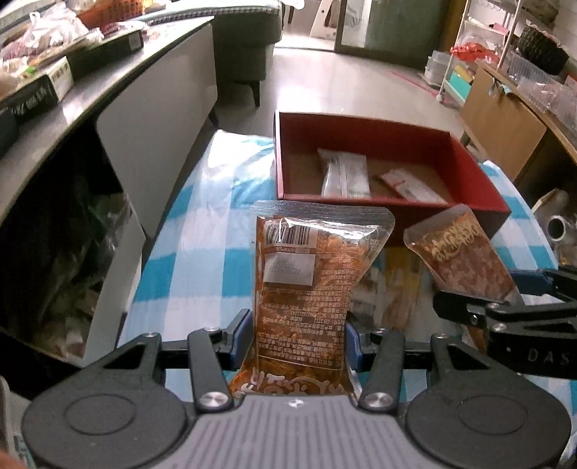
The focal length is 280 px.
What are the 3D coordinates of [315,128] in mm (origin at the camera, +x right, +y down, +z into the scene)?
(37, -146, 367)

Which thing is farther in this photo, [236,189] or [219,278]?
[236,189]

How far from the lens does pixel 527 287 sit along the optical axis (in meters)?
0.152

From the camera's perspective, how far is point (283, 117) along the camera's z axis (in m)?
0.354

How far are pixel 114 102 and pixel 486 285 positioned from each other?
18.03 inches

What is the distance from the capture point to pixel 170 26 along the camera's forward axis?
529 millimetres

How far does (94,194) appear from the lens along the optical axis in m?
0.346

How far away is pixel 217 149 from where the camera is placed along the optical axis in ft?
1.316

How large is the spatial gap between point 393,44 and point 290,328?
6.785 feet

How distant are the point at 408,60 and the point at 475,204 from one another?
1.812m

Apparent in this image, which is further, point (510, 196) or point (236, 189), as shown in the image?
point (510, 196)

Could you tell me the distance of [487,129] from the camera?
69.6 cm

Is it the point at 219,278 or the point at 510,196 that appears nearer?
the point at 219,278

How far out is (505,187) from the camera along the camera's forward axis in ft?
1.324

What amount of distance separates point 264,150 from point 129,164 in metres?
0.211

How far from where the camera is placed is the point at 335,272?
0.450ft

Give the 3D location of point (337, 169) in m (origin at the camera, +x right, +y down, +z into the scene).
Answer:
(0.061, -0.083, 0.344)

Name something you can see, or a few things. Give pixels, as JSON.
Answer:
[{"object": "clear snack pouch", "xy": [312, 287]}, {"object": "red box", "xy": [404, 223]}]
